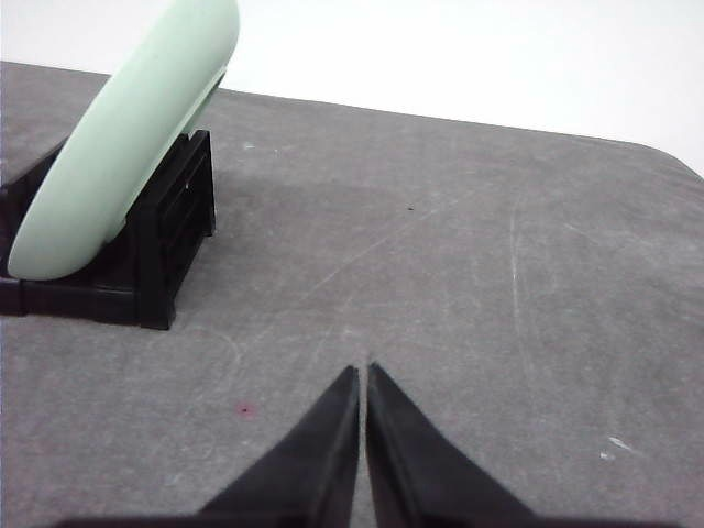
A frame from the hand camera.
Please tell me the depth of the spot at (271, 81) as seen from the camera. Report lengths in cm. Roughly 67.4 centimetres from the viewpoint.
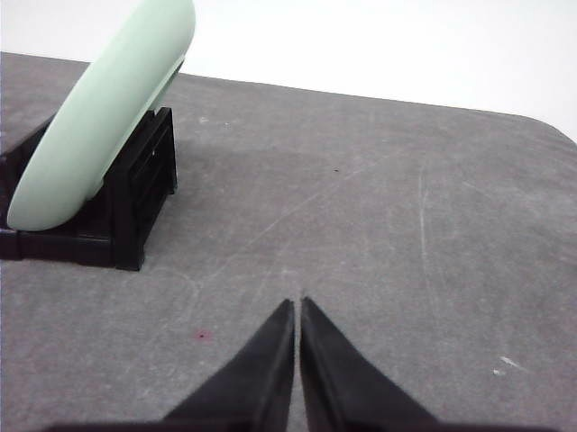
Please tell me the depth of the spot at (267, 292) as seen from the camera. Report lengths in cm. Roughly 28.6 centimetres from the viewpoint.
